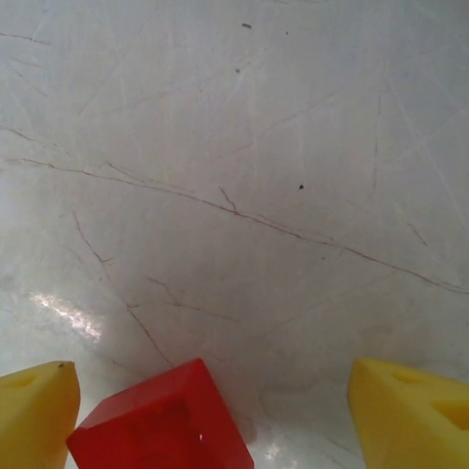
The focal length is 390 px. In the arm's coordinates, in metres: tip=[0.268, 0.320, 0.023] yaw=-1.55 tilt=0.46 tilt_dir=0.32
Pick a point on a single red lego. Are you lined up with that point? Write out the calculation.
Single red lego: pixel (163, 425)
Spot straight below the gripper: (212, 380)
Offset right in the image ~ -0.010 m
Offset up in the image ~ -0.008 m
Image right, in the arm's axes = (cos(yaw), sin(yaw)) = (cos(-1.55), sin(-1.55)) = (0.021, -1.000)
Image up, in the arm's axes = (-sin(yaw), cos(yaw)) = (1.000, 0.021)
Move = offset right * image right + offset up * image up = -0.010 * (0.021, -1.000) + (-0.008) * (1.000, 0.021) = (-0.008, 0.010) m
Target = tip + move = (0.268, 0.320) + (-0.008, 0.010) = (0.260, 0.330) m
Length of the move = sqrt((-0.008)**2 + 0.010**2) = 0.013 m
Lined up (within 0.02 m)? 0.013 < 0.02, so yes
